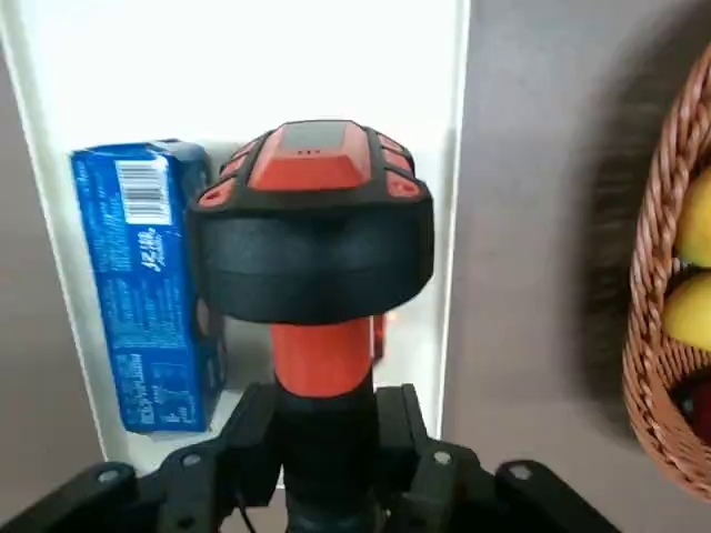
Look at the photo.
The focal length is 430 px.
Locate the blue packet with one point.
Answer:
<143, 289>
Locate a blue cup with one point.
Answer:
Can't see any blue cup.
